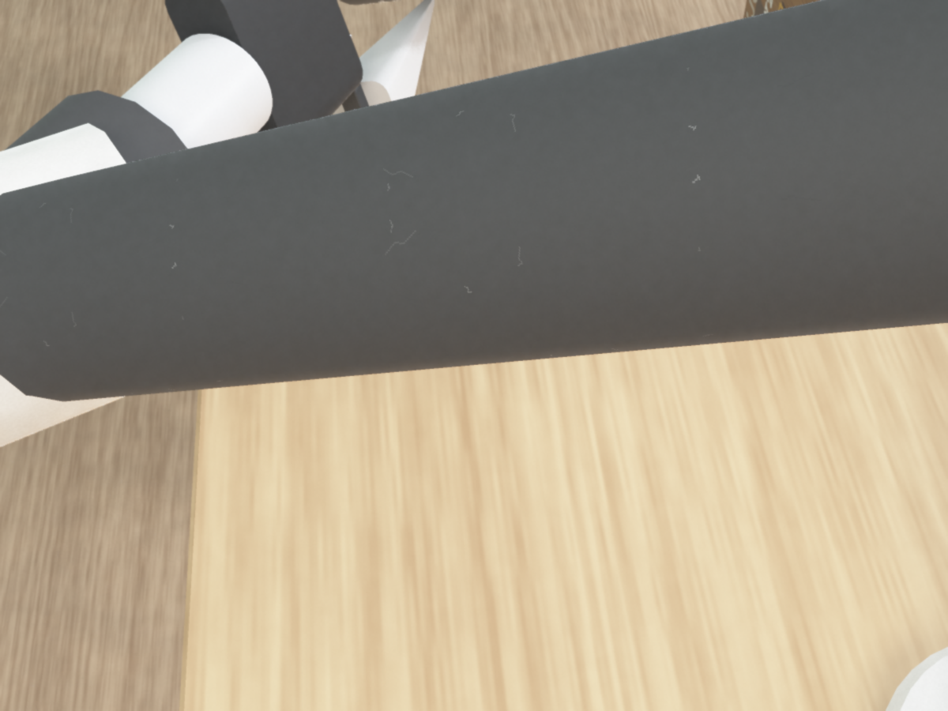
How much farther away does the spot at x=355, y=14 sit than the spot at x=52, y=172? Tell me briefly. Answer: Looks like 1.590m.
How far would I have to move to get from the spot at x=411, y=61 to the spot at x=339, y=40 in a straight line? Tell me briefly. Answer: Close to 0.056m.
Depth reading at the spot at x=721, y=646? Tell me briefly. Answer: Roughly 0.508m from the viewpoint.
I need to know if the spot at x=355, y=24 is closer than 1m to the camera. Answer: no
What's nearer the camera in this picture, the spot at x=888, y=17 or the spot at x=339, y=40? Answer in a sentence. Answer: The spot at x=888, y=17 is the nearer one.
Estimate how far from the lens the spot at x=411, y=61 is. Tell me briefly. Answer: 0.596m from the camera.
